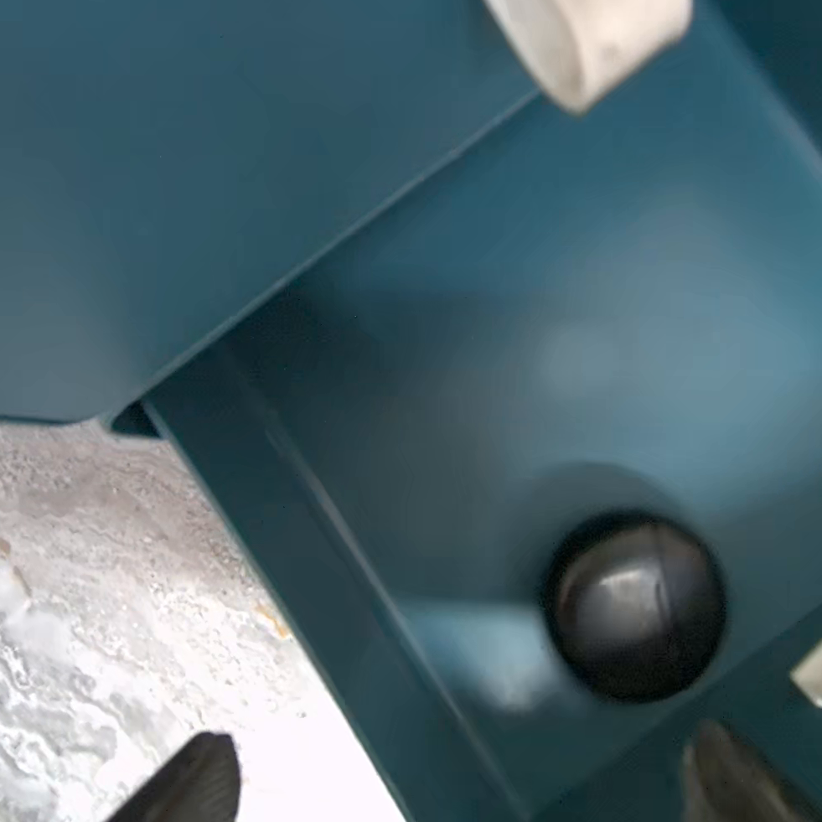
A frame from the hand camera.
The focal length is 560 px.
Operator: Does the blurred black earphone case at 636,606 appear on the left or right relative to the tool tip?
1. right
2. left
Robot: 1.
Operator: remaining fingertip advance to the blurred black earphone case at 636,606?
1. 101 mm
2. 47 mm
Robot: 2.
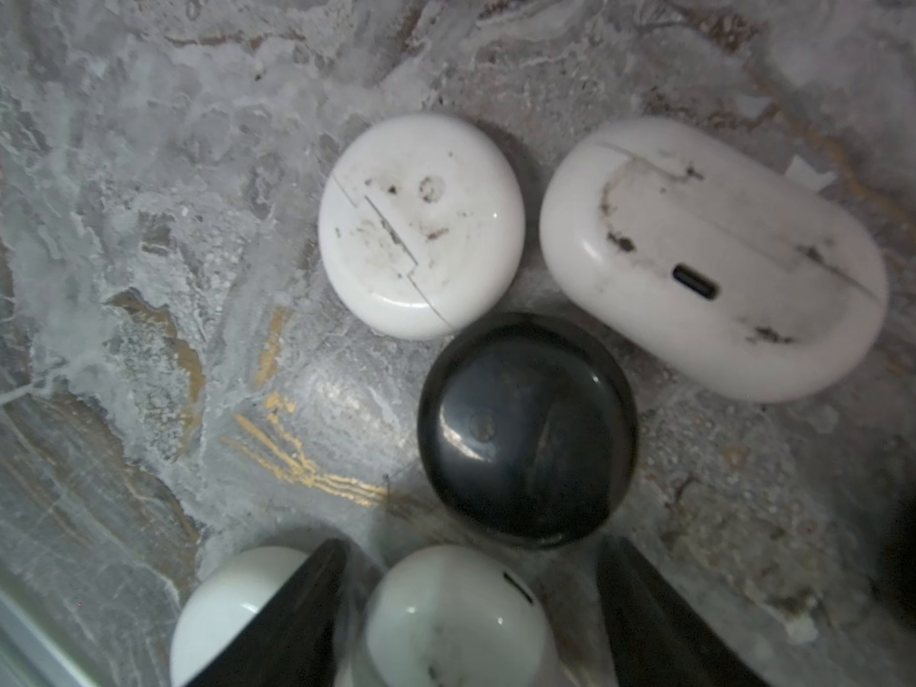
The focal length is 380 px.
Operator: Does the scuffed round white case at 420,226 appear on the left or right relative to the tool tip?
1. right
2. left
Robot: 2.
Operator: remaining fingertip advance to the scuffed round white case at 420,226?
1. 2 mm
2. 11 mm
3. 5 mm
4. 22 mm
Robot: 4.
